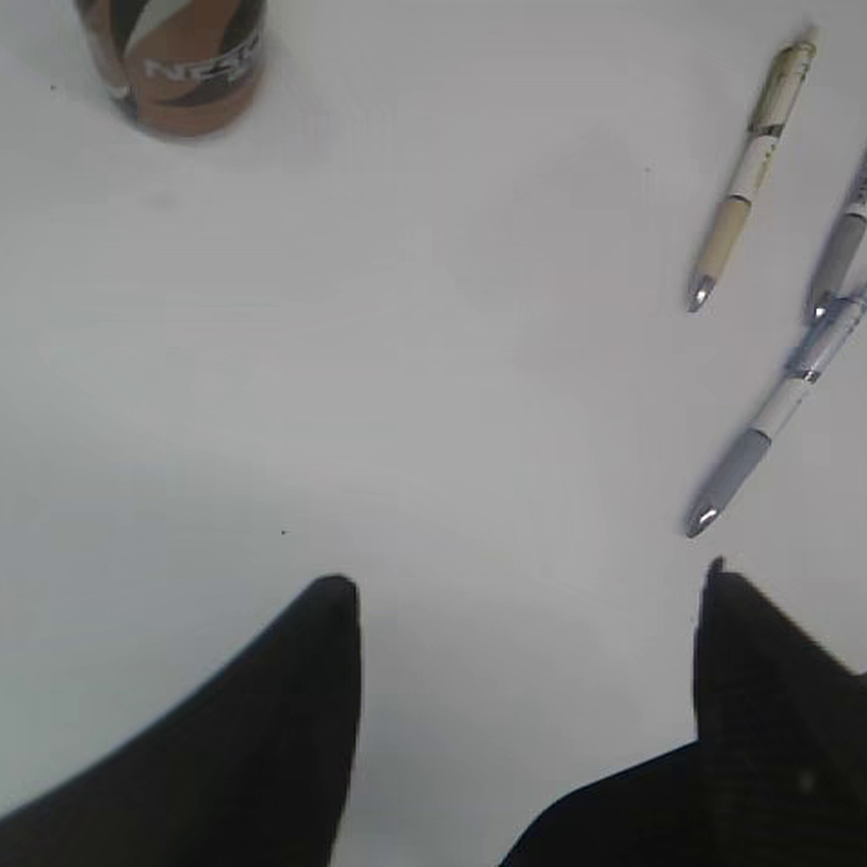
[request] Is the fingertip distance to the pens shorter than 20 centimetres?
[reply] No.
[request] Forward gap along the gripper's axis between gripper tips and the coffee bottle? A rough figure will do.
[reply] 19 centimetres.
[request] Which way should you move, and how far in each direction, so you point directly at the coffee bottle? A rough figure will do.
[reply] Left 11 centimetres / up 7 centimetres.
